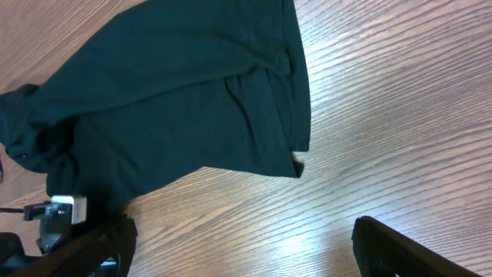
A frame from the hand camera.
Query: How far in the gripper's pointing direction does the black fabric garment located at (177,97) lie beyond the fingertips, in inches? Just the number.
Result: 12.1
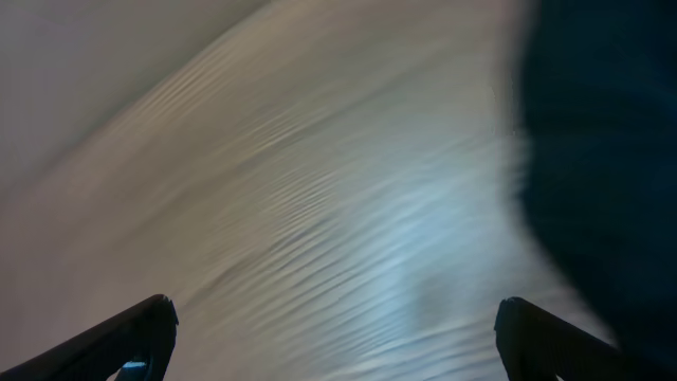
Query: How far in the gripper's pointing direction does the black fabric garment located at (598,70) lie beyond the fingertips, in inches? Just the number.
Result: 7.7
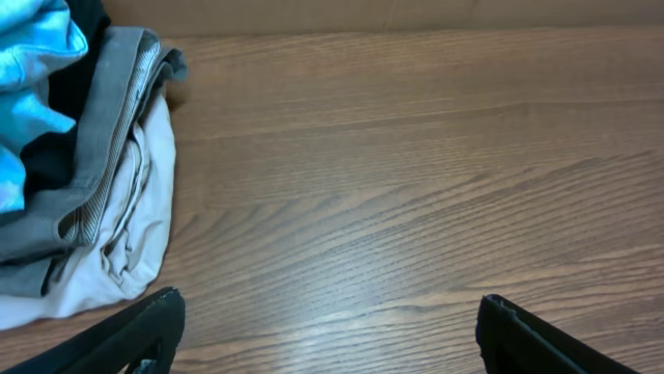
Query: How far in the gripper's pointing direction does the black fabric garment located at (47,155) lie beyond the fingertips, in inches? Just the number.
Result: 5.6
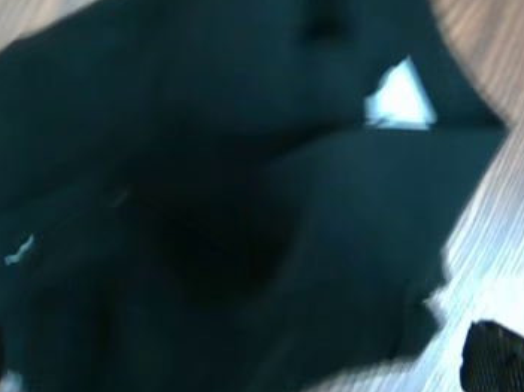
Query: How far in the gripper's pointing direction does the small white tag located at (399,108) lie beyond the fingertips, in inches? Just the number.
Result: 6.2
